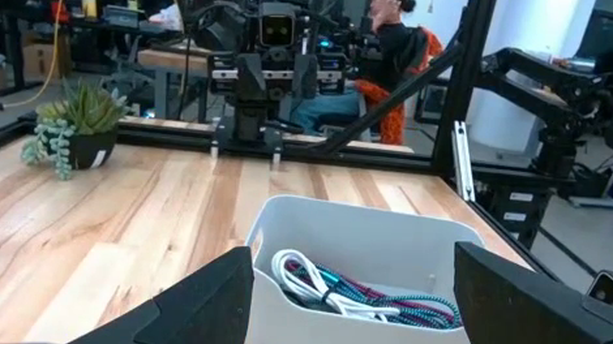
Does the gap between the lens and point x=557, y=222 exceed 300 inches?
no
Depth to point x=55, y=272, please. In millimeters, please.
Point x=55, y=272 sits about 375 millimeters away.
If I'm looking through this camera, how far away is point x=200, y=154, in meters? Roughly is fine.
Around 0.72 meters.
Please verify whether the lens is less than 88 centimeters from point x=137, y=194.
yes
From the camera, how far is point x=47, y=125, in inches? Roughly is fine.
About 22 inches.
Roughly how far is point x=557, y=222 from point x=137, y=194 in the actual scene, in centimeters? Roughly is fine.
roughly 325 centimeters
